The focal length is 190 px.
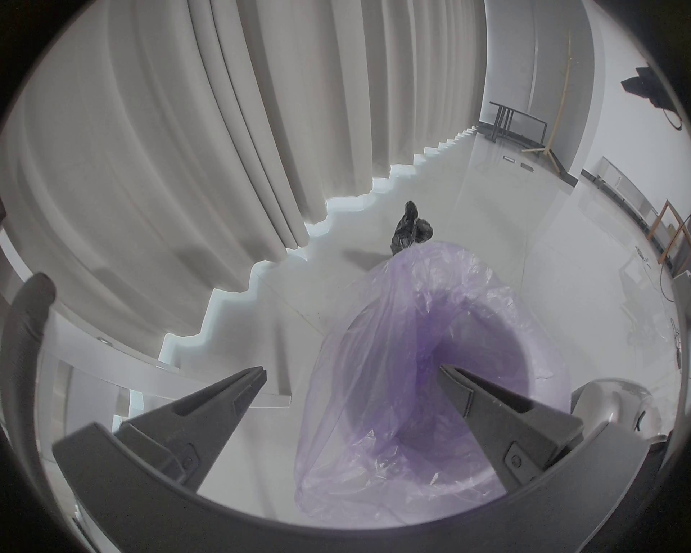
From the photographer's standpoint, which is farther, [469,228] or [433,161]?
[433,161]

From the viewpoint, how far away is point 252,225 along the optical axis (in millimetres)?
441

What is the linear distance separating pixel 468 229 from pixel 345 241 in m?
0.462

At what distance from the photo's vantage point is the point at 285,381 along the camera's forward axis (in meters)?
0.379

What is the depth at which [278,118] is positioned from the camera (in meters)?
0.363

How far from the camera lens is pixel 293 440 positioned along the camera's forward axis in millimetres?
300

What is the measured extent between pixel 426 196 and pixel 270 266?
0.709 metres

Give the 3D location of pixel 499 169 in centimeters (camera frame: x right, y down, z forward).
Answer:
(106.7, -75.0, 93.5)

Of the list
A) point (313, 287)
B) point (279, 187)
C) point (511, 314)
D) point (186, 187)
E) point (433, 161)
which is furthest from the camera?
point (433, 161)

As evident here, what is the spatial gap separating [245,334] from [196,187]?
1.281ft

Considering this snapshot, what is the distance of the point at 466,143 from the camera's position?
1285 mm

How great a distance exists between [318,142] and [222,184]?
0.340m

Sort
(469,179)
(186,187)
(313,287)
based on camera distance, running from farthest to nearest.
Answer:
(469,179) > (313,287) > (186,187)

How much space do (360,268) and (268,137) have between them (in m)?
0.419

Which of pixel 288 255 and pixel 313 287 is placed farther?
pixel 288 255

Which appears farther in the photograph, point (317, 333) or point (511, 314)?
point (317, 333)

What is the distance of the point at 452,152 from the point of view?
1119mm

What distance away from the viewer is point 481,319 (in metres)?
0.191

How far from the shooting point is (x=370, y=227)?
65.6cm

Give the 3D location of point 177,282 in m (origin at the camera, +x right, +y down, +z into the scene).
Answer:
(-0.446, 0.014, 0.389)

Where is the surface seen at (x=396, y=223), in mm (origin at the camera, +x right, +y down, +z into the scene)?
(189, -200, 657)

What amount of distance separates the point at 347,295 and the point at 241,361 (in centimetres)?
33.0

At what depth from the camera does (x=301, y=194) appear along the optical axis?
554 mm
